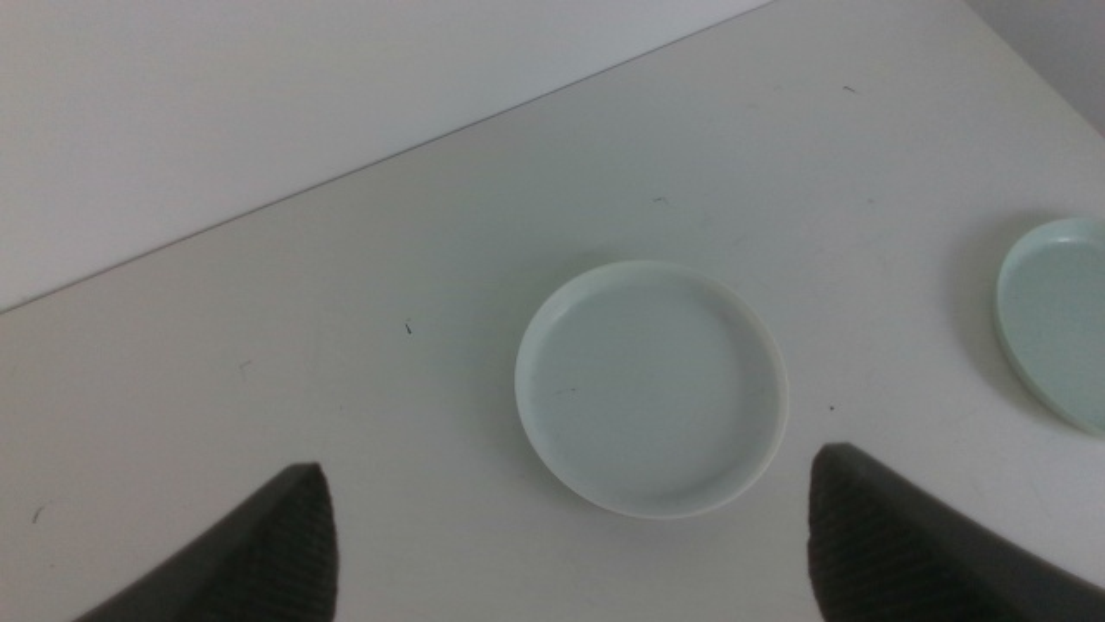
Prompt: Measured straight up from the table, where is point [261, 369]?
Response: about 0 mm

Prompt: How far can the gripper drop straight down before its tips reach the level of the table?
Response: about 397 mm

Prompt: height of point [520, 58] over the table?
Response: about 79 mm

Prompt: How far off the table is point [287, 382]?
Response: about 0 mm

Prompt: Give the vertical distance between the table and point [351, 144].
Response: about 49 mm

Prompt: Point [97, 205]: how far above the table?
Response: about 74 mm

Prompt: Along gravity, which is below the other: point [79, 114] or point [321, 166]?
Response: point [321, 166]

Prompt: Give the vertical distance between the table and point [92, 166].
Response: about 109 mm

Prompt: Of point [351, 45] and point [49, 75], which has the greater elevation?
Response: point [49, 75]

